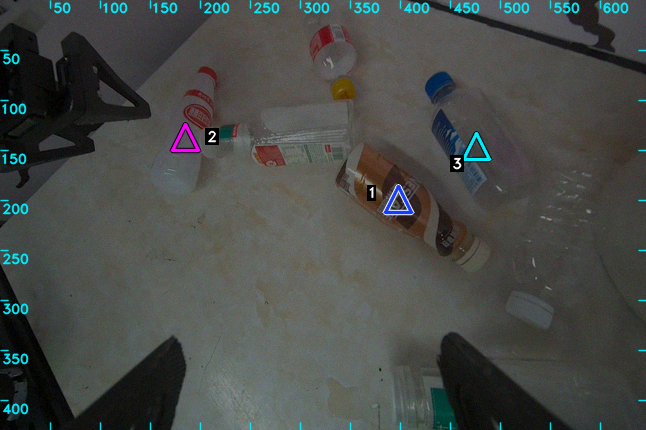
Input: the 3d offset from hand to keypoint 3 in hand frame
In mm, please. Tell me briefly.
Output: Go 166 mm to the right, 13 mm up and 205 mm forward.
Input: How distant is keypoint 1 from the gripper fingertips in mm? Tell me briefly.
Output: Close to 195 mm.
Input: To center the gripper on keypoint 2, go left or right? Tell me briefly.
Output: I'd say left.
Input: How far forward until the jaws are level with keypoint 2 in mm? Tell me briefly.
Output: 290 mm more.
